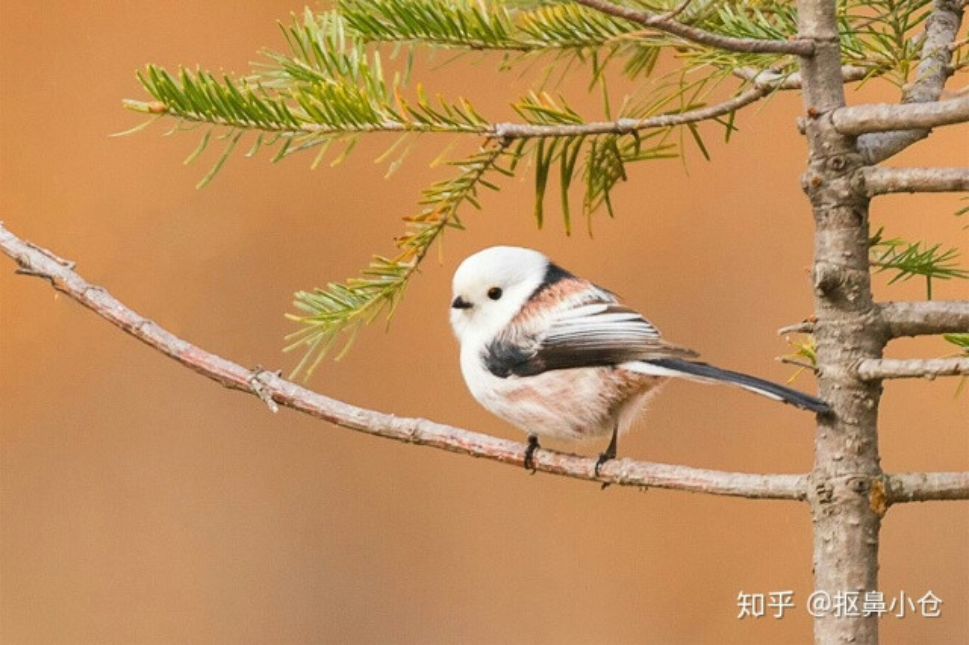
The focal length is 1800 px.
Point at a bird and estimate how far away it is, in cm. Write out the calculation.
Pixel: (568, 352)
Edge pixels: (453, 312), (825, 412)
Span in the image = √((825 - 453)² + (412 - 312)²) = 385 px
Real span ≈ 13.5 cm
Depth = focal length · real span / span in the image = 1800 · 13.5 / 385 = 63.1 cm
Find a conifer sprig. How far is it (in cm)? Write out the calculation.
Pixel: (392, 270)
Edge pixels: (295, 373), (504, 146)
Span in the image = √((504 - 295)² + (373 - 146)²) = 309 px
Real span ≈ 9.6 cm
Depth = focal length · real span / span in the image = 1800 · 9.6 / 309 = 55.9 cm
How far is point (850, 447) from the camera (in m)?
0.493
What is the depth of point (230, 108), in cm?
52.9
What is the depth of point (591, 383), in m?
0.622
